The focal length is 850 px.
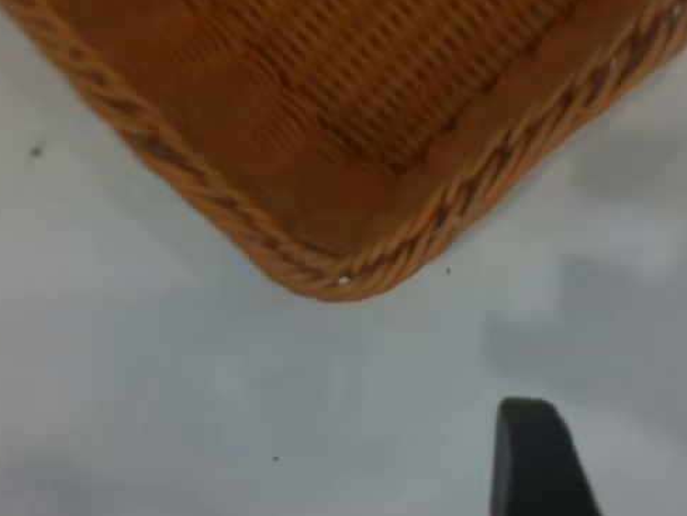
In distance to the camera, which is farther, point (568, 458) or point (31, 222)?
point (31, 222)

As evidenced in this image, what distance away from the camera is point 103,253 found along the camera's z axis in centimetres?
37.5

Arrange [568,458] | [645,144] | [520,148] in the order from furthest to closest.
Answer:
[645,144] → [520,148] → [568,458]

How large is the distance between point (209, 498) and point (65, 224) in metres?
0.135

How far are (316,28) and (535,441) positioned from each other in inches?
10.55

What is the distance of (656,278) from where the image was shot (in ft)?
1.078

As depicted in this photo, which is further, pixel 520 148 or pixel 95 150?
pixel 95 150

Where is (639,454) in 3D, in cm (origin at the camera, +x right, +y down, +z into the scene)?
(11.3, 7.5, 33.3)

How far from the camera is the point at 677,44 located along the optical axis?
241 mm

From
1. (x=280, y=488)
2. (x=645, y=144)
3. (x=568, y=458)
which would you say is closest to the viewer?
(x=568, y=458)

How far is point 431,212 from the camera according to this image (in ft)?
0.836

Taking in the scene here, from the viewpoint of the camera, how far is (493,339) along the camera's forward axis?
34.2 cm

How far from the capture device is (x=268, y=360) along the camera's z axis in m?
0.362

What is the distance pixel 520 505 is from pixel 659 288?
0.254m

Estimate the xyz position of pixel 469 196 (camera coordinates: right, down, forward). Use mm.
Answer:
(37, -18, 253)

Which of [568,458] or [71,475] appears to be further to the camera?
[71,475]

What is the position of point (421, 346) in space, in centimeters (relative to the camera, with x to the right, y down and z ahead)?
(3.2, 3.6, 34.9)

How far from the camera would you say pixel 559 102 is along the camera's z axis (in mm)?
249

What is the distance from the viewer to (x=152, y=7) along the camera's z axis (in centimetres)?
33.0

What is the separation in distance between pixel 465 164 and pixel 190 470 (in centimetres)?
19.5

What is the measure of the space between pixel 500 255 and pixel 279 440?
121 millimetres

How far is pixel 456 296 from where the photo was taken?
345 millimetres

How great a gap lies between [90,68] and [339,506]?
7.91 inches
